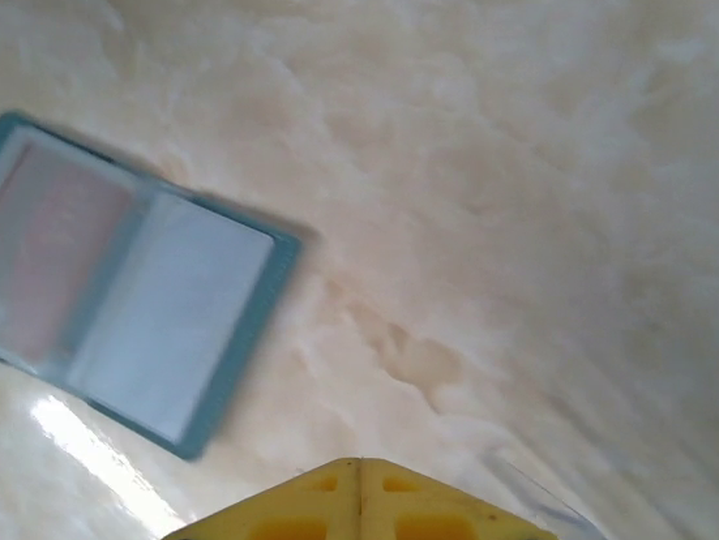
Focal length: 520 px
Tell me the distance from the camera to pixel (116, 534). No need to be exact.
Looks like 219 mm.
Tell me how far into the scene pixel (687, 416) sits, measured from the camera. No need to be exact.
Looks like 234 mm.
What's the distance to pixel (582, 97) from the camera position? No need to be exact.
Looks like 255 mm.
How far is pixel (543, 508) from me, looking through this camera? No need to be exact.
The camera is 226 mm from pixel (543, 508).
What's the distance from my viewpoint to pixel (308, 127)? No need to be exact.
I'd say 248 mm.
